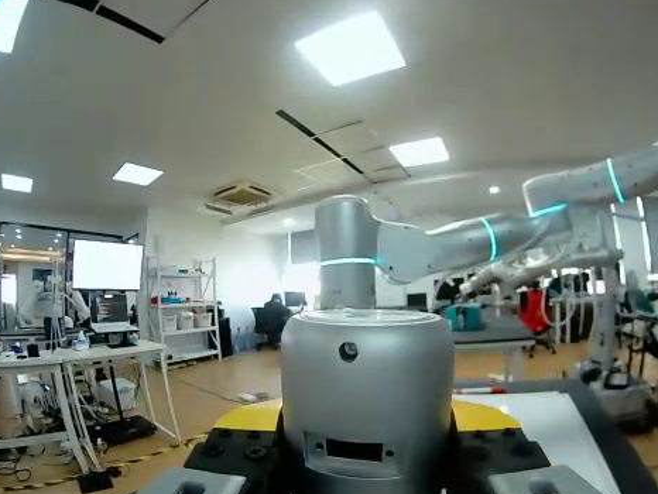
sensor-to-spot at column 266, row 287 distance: 6.0 m
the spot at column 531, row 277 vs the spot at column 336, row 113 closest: the spot at column 531, row 277
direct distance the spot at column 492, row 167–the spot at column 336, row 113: 2.3 m
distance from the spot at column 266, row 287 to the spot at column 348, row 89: 4.5 m
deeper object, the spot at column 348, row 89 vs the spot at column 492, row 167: the spot at column 492, row 167
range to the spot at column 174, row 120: 2.4 m
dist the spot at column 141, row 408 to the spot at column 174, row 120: 2.7 m
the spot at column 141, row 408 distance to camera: 2.2 m
